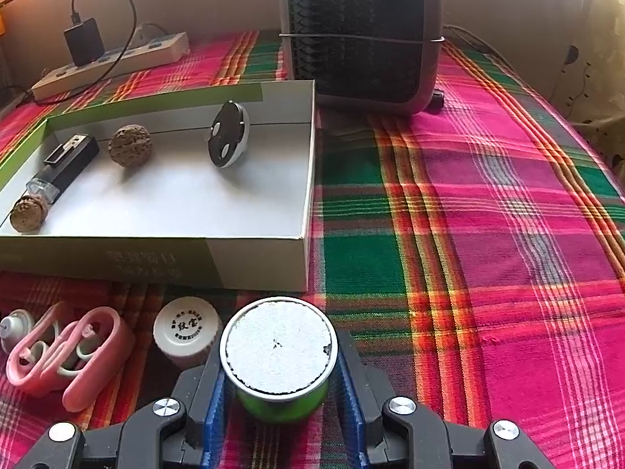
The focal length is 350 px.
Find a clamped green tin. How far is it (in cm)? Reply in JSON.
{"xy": [279, 359], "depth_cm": 9.5}
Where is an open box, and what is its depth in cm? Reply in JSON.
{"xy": [145, 251], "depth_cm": 14.4}
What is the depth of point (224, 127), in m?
0.211
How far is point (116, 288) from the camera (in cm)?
16.5
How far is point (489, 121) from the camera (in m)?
0.241
